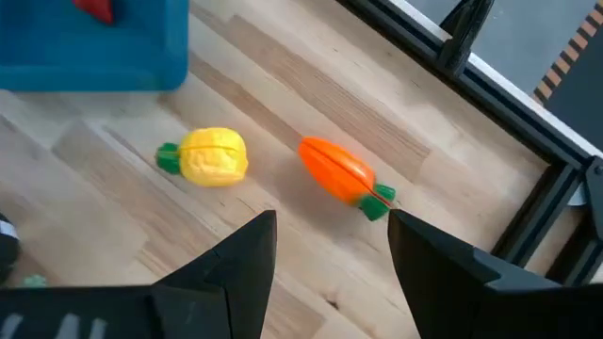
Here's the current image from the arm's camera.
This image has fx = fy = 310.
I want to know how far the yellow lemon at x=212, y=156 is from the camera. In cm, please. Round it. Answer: roughly 23 centimeters
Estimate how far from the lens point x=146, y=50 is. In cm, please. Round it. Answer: roughly 28 centimeters
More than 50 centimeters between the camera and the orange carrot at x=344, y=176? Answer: no
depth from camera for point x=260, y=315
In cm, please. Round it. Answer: roughly 8 centimeters
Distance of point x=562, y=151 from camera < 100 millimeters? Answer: no
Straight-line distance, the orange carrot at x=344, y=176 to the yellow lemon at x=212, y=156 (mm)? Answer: roughly 104 millimeters
